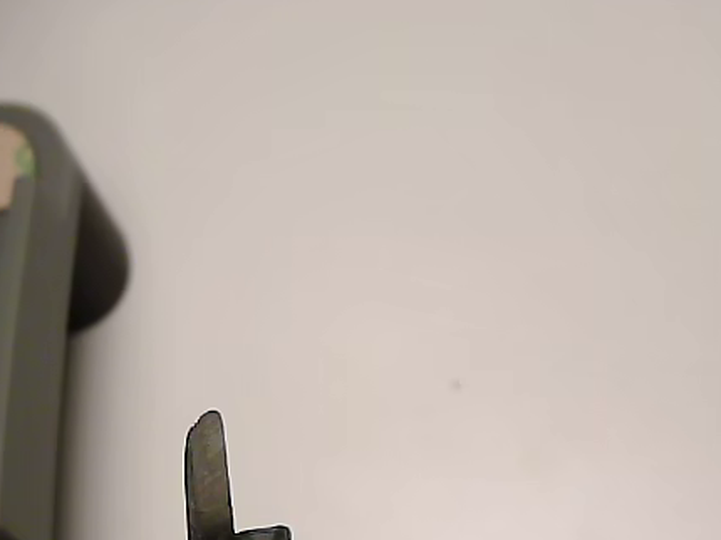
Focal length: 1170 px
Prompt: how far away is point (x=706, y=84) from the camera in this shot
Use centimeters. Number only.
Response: 33.6

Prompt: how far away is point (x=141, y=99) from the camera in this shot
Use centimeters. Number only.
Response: 36.7

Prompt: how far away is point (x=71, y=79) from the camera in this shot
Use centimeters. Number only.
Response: 37.7

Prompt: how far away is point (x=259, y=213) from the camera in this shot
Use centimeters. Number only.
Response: 33.8

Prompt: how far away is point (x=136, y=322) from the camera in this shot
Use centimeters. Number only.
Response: 32.8

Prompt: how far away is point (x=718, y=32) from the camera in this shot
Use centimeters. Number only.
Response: 34.5

